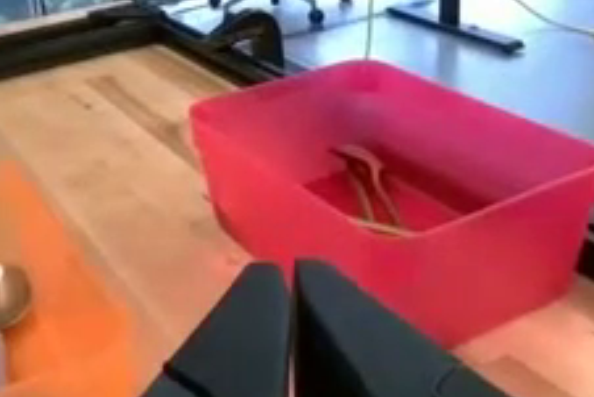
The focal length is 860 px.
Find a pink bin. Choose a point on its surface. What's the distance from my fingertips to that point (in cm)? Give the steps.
Where the fingertips would meet: pixel (287, 295), depth ≈ 10.9 cm
Pink bin: pixel (442, 269), depth ≈ 33.7 cm
Forward = object depth - fingertip depth = 33.7 - 10.9 = 22.8 cm
Right of the fingertips ≈ 8.4 cm
Down from the fingertips ≈ 2.9 cm
Total distance = √(forward² + right² + down²) = √(22.8² + 8.4² + 2.9²) = 24.5 cm
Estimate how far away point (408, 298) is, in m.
0.338
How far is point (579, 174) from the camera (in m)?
0.356
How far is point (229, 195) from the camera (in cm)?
44.3
